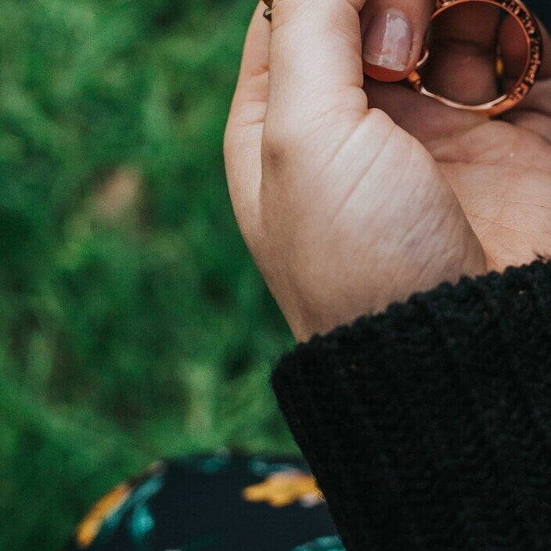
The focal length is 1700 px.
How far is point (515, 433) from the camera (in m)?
0.354
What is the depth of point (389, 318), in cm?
35.2
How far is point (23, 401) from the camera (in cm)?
56.8
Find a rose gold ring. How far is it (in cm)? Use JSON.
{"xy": [530, 60], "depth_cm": 44.2}
